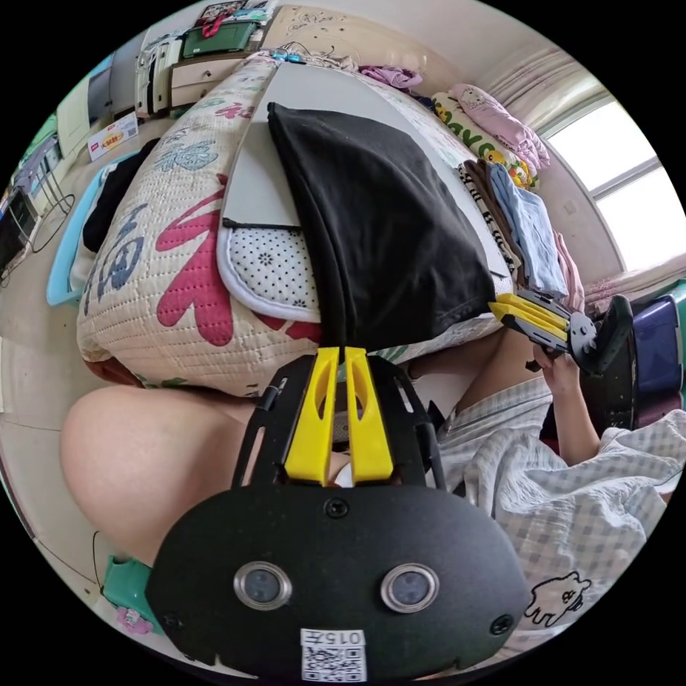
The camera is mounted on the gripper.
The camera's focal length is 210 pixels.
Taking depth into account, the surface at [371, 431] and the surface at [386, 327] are 12.6 cm apart.
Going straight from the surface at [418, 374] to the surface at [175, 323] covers 68.9 cm.
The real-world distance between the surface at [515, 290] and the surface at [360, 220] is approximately 39.1 cm.
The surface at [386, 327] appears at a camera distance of 18.6 cm.
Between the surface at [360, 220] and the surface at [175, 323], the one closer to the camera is the surface at [175, 323].
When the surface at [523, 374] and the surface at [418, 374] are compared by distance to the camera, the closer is the surface at [523, 374].
